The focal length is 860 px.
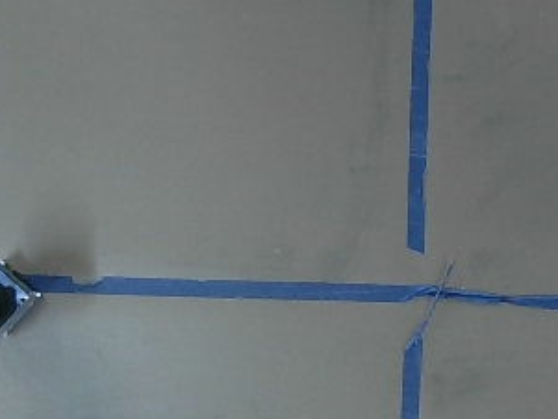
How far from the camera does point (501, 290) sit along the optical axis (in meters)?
0.463

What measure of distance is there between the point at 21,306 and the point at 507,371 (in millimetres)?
266

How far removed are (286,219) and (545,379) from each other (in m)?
0.168

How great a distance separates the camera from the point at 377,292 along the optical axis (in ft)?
1.538

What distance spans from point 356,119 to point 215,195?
0.286 feet

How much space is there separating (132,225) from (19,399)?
0.116 meters

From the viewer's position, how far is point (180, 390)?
18.79 inches

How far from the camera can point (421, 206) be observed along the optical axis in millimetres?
467

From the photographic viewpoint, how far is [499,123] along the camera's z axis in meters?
0.463

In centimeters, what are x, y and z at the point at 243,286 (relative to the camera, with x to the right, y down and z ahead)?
(-1.9, 4.2, 47.4)

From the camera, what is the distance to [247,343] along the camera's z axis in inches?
18.68

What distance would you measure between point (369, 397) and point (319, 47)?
19.3 centimetres

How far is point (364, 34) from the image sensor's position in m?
0.469

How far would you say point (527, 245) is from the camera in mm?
462

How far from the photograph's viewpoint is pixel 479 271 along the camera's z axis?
1.523 ft

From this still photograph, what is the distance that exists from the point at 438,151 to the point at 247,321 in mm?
140

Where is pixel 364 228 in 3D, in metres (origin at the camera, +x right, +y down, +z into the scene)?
(0.047, 0.011, 0.469)

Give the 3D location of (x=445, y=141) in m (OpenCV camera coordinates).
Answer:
(0.091, -0.037, 0.466)
